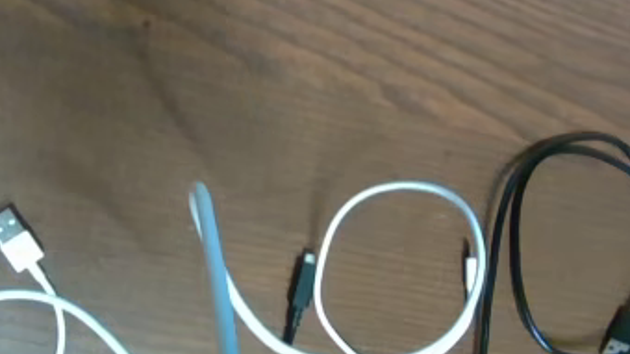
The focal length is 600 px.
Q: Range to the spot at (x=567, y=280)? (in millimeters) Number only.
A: 385
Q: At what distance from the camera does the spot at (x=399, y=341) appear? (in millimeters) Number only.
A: 329
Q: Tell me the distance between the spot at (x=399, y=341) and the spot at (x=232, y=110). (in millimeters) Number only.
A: 152
